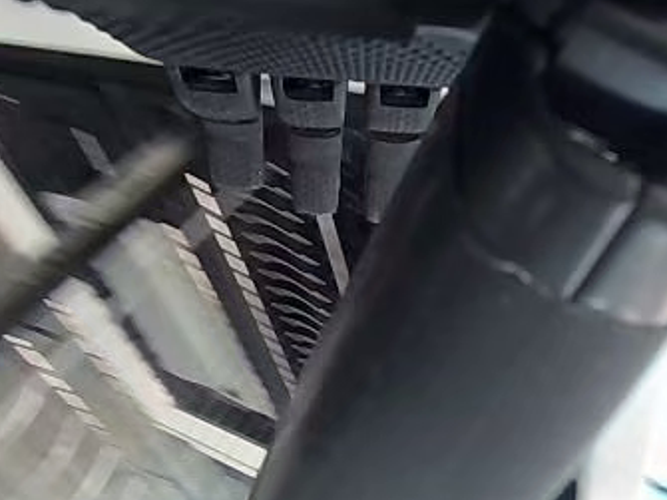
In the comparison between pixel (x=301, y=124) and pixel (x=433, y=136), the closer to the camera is pixel (x=433, y=136).
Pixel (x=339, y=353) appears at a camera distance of 8 centimeters.
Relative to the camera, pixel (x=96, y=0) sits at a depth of 7 centimeters.
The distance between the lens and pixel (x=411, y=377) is 7 centimeters.
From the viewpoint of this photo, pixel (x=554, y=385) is 6 centimeters away.
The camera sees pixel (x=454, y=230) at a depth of 6 centimeters.
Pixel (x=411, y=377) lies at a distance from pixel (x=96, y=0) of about 5 centimeters.
